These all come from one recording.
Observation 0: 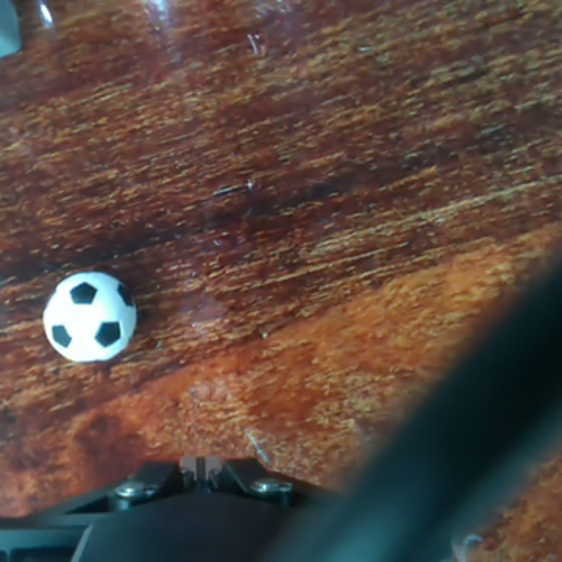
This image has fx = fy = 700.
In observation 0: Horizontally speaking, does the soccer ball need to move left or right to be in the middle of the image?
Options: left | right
right
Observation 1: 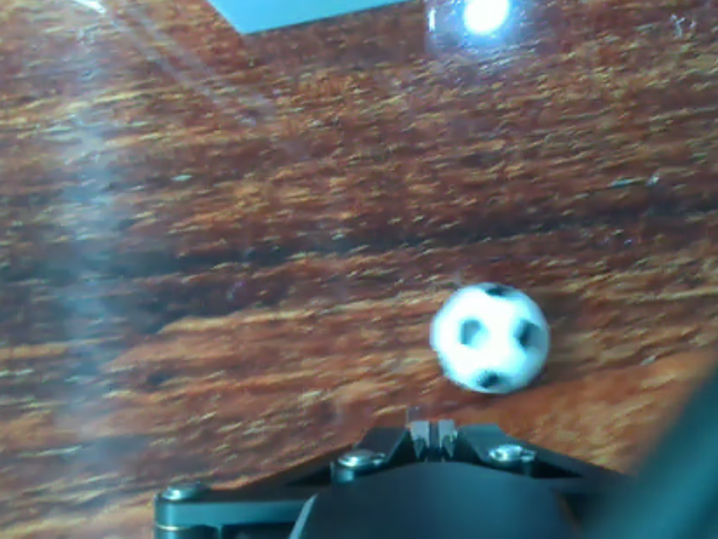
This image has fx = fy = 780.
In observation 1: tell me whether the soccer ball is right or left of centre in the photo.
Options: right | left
right
